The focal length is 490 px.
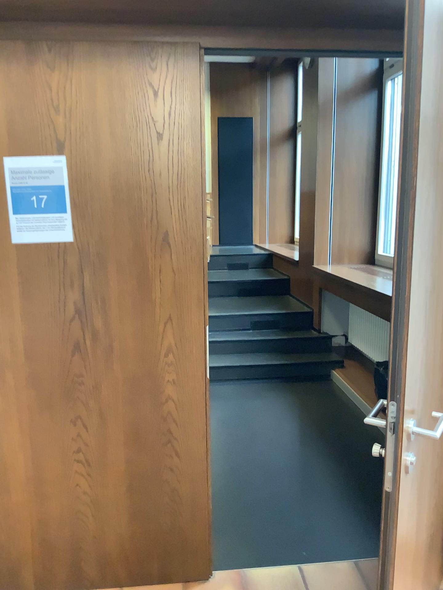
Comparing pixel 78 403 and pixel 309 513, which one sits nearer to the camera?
pixel 78 403

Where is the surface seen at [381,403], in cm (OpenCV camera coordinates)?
(41, 30, 126)

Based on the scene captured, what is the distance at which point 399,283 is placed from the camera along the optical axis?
109cm

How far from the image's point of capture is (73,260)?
180cm

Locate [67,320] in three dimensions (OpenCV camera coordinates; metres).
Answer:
(-0.57, 0.12, 1.83)

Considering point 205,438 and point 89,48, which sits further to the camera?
point 205,438

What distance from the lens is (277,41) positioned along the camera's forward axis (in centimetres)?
176

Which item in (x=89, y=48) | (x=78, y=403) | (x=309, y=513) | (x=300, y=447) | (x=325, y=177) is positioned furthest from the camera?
(x=325, y=177)

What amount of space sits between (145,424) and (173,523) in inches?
17.6

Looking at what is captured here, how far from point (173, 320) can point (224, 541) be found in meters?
1.15

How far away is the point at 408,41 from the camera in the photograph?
3.35ft

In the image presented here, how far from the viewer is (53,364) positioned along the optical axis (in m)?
1.85

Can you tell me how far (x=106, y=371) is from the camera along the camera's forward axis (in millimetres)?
1877

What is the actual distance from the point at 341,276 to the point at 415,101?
127 inches

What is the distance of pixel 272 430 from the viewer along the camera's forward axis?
3.44m

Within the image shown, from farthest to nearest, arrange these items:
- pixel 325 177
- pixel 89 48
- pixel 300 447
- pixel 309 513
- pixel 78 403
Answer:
1. pixel 325 177
2. pixel 300 447
3. pixel 309 513
4. pixel 78 403
5. pixel 89 48

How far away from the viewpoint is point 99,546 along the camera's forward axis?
199cm

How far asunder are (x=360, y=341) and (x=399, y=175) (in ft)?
12.3

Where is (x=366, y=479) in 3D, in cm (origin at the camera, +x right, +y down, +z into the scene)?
(84, 109, 282)

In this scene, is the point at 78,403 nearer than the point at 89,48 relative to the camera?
No

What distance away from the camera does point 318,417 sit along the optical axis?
12.0ft

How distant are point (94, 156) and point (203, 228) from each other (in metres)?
0.46

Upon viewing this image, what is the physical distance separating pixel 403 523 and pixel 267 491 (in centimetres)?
137
